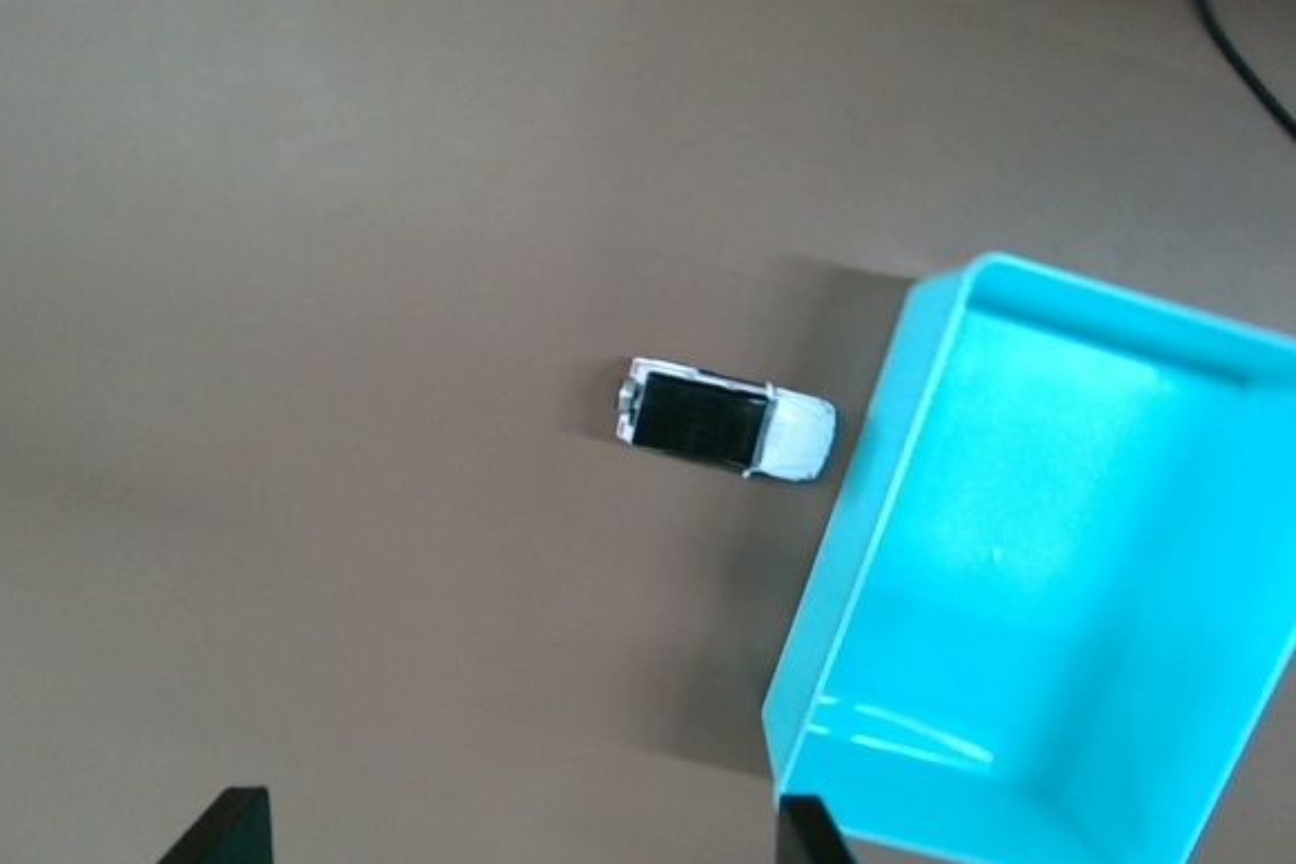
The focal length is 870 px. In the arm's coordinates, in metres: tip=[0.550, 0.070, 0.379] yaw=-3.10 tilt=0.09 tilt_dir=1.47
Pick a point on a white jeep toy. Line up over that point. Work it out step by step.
White jeep toy: pixel (722, 421)
Going straight down, the gripper lands at: (573, 465)
Offset right in the picture ≈ 0.087 m
Offset up in the picture ≈ 0.031 m
Picture right, in the arm's axes = (cos(yaw), sin(yaw)) = (cos(-3.10), sin(-3.10)) = (-0.999, -0.042)
Picture up, in the arm's axes = (-sin(yaw), cos(yaw)) = (0.042, -0.999)
Move = offset right × picture right + offset up × picture up = 0.087 × (-0.999, -0.042) + 0.031 × (0.042, -0.999) = (-0.086, -0.035) m
New position = tip + move = (0.550, 0.070) + (-0.086, -0.035) = (0.464, 0.035) m
Length of the move = √((-0.086)² + (-0.035)²) = 0.093 m
Lined up before moving (within 0.02 m)? 0.093 ≥ 0.02, so no
